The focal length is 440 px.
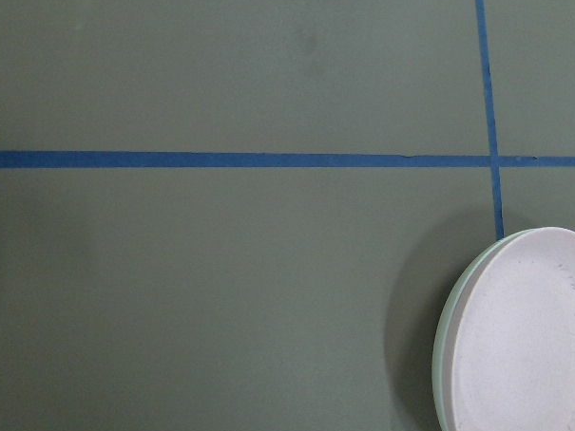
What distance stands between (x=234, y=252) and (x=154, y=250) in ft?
0.174

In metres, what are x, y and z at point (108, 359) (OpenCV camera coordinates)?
(-0.109, 0.088, 0.268)

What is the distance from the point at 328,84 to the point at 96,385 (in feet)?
0.857

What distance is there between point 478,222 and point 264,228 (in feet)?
0.651

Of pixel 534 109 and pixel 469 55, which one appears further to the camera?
pixel 534 109

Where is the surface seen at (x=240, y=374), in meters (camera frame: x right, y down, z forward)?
(-0.032, 0.108, 0.299)

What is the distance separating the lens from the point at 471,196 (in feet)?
1.267

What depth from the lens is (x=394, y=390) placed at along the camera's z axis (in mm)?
345

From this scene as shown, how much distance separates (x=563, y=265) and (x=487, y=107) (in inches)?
6.18

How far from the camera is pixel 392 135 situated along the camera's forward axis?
35.8 centimetres

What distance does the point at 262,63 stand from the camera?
12.48 inches

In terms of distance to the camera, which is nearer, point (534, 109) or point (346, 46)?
point (346, 46)

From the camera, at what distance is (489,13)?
1.335ft

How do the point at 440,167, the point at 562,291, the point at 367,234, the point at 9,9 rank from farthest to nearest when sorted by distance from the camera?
the point at 562,291
the point at 440,167
the point at 367,234
the point at 9,9

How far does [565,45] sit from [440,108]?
18.2 centimetres

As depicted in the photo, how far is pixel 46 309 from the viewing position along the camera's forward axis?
0.256 meters

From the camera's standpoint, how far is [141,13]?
0.940 feet

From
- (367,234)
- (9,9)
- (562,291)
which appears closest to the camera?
(9,9)

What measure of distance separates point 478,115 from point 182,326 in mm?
307

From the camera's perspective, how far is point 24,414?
249mm

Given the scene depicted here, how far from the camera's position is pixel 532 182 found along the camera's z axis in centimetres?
41.7

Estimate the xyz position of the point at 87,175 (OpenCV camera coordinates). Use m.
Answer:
(-0.122, -0.025, 0.269)

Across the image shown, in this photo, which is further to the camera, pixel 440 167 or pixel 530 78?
pixel 530 78
